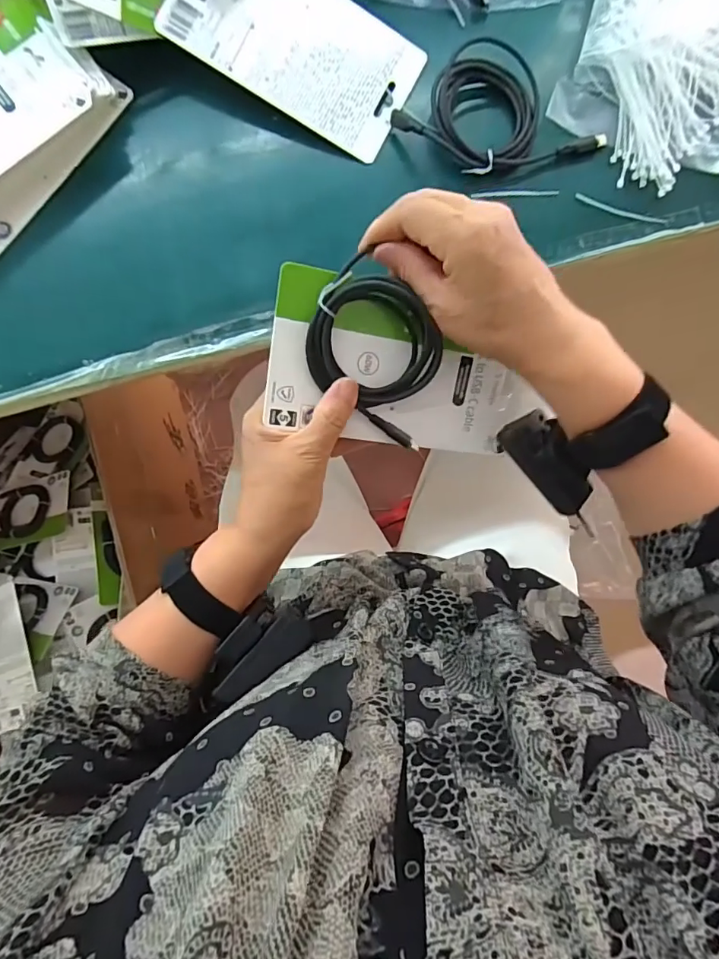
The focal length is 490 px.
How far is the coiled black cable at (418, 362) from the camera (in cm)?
31.1
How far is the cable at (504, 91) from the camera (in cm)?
36.8
